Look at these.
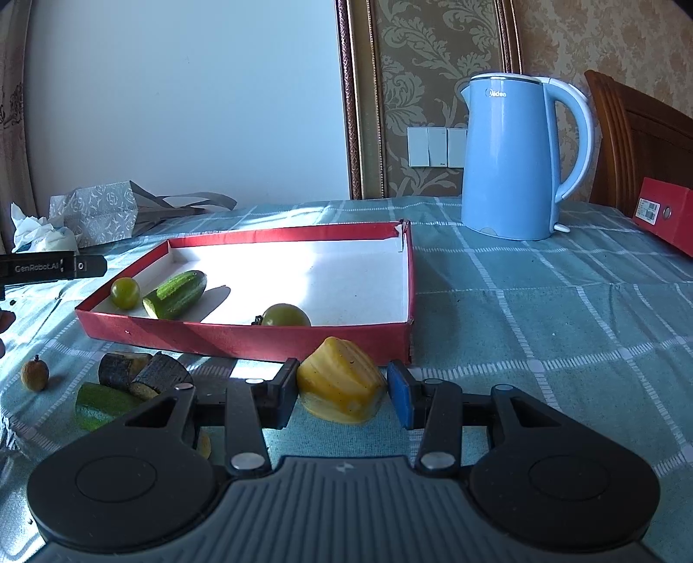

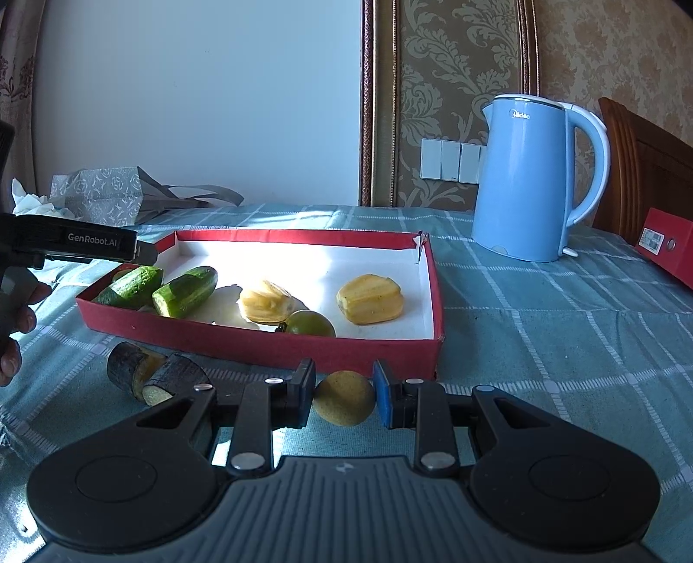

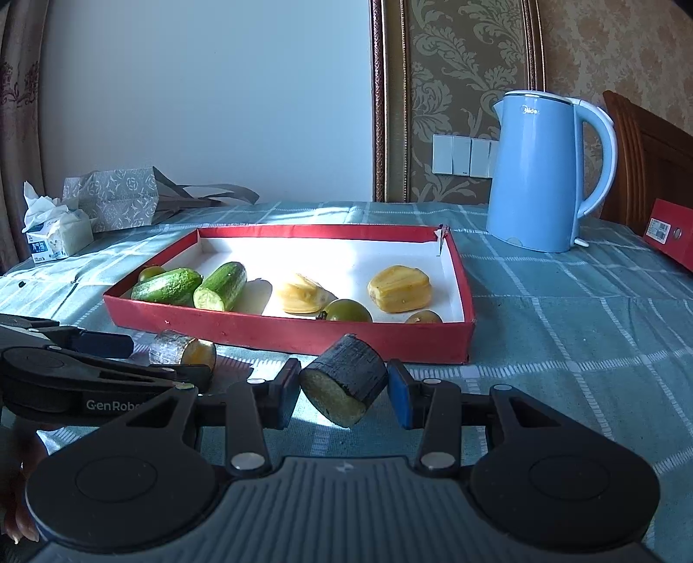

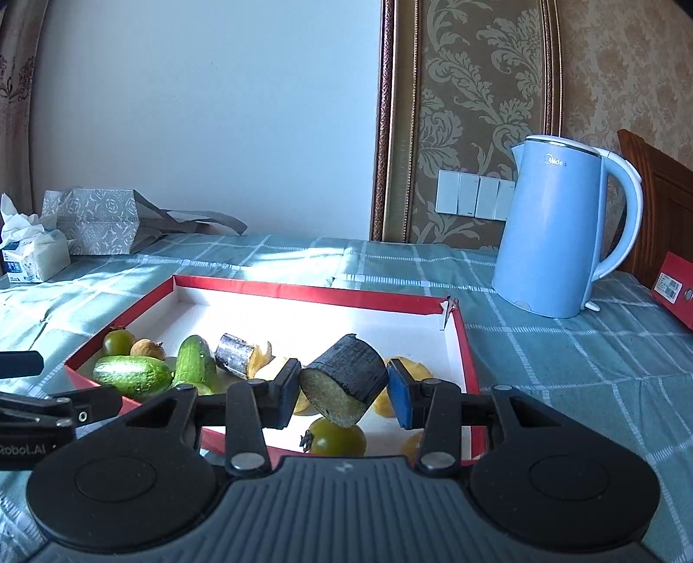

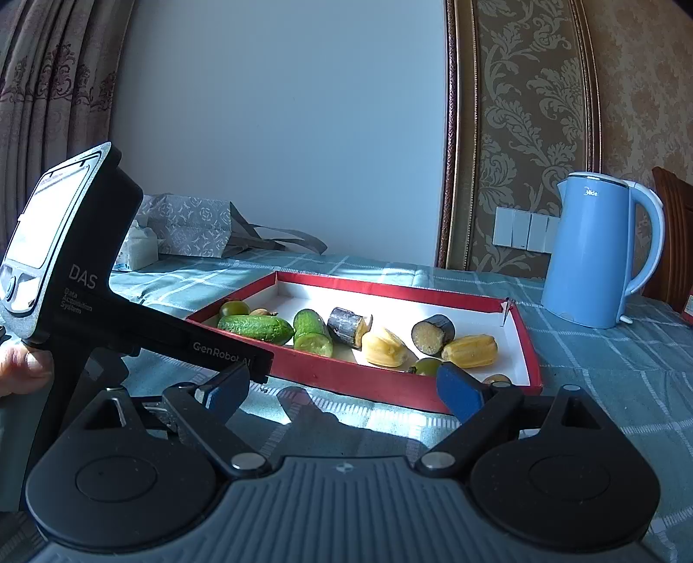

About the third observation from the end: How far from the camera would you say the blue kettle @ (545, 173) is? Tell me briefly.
Roughly 14.5 in from the viewpoint.
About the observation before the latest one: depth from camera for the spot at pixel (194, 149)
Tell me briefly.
27.0 in.
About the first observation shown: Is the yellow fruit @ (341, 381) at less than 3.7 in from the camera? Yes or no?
No.
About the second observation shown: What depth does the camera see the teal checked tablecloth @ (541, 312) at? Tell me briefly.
It's about 10.9 in away.
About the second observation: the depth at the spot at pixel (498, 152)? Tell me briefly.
Estimated at 15.5 in.
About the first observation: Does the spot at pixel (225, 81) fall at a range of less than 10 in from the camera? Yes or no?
No.
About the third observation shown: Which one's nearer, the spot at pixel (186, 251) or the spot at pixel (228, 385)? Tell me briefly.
That's the spot at pixel (228, 385).
